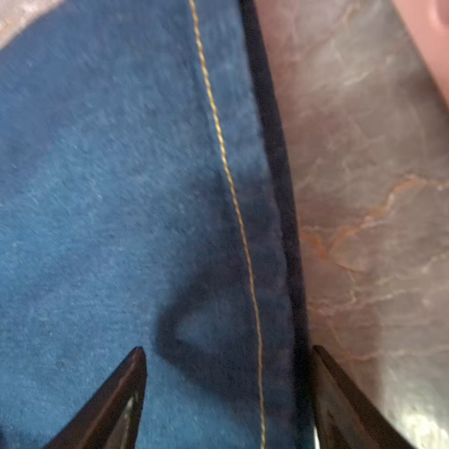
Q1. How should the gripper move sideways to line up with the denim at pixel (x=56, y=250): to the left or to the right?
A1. left

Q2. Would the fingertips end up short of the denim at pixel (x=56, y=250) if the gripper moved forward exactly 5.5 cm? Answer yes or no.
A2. no

